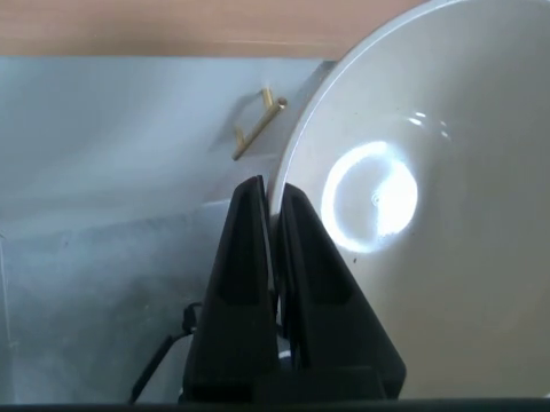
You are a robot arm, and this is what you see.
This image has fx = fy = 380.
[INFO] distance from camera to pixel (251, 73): 27.4 cm
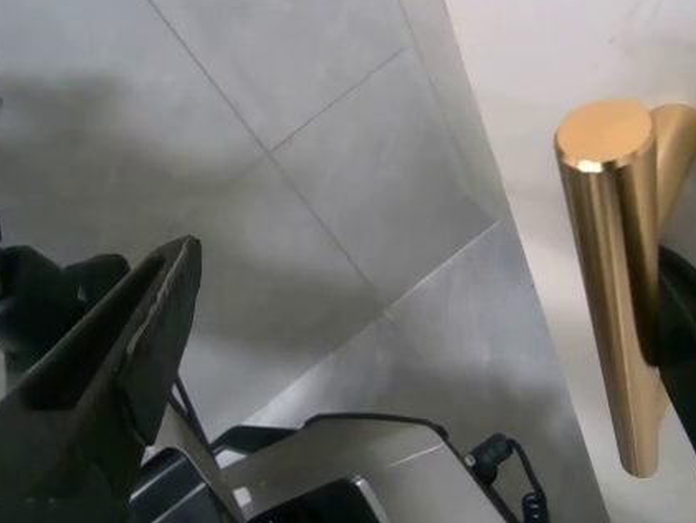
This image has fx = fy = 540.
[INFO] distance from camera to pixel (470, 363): 81.2 cm
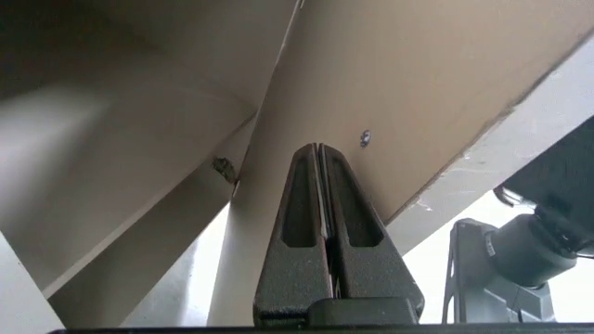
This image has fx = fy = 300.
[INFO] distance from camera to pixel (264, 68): 44.0 cm
